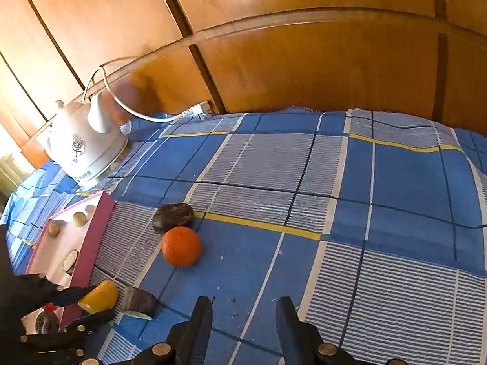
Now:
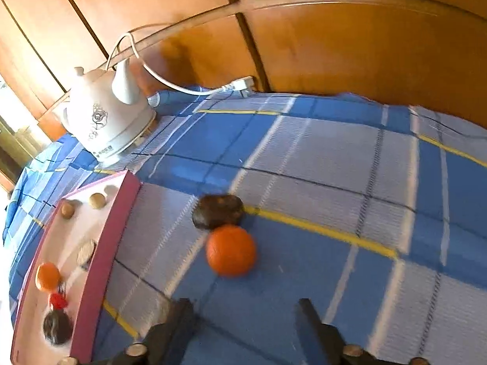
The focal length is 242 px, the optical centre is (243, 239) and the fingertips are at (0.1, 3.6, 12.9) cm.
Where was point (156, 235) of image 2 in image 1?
[127, 243]
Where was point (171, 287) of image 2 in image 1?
[138, 282]
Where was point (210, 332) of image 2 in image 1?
[166, 313]
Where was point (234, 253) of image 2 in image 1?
[182, 248]
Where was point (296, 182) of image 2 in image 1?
[238, 188]
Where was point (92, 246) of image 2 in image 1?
[75, 255]
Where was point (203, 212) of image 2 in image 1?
[159, 218]
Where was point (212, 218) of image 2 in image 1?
[166, 222]
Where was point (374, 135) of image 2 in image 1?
[308, 140]
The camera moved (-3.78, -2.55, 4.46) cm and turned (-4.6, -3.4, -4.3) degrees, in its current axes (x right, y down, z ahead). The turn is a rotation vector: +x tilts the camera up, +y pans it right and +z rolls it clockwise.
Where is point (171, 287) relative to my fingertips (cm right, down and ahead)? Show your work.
Same point in image 1: (138, 282)
Lens distortion: small
Without the rotation = (138, 282) rotated by (4.6, 3.4, 4.3) degrees = (153, 254)
Shift in y = 254 - 287 = -33 px
Pixels from centre = 254 - 239 = 15 px
Depth = (focal length * move down - pixels from centre * move ahead) / shift = (242 * (-2.55) - 15 * 4.46) / (-33) = (-617.1 - 66.9) / (-33) = -684 / (-33) = 20.7 cm
Right of the camera ≈ -6.5 cm
Down from the camera ≈ 4.4 cm
Offset = (right, down, depth) - fingertips = (-6.5, 4.4, 20.7) - (0.1, 3.6, 12.9) = (-6.6, 0.8, 7.8) cm
Between the fingers? no
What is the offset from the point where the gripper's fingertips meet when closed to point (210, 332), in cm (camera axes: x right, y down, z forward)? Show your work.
Same point in image 1: (166, 313)
Lens distortion: small
Without the rotation = (166, 313) rotated by (4.6, 3.4, 4.3) degrees = (178, 286)
Shift in y = 286 - 332 = -46 px
Pixels from centre = 286 - 239 = 47 px
Depth = (focal length * move down - pixels from centre * move ahead) / shift = (242 * (-2.55) - 47 * 4.46) / (-46) = (-617.1 - 209.62) / (-46) = -826.72 / (-46) = 18.0 cm
Right of the camera ≈ -2.7 cm
Down from the camera ≈ 7.4 cm
Offset = (right, down, depth) - fingertips = (-2.7, 7.4, 18.0) - (0.1, 3.6, 12.9) = (-2.8, 3.8, 5.1) cm
Between the fingers? no
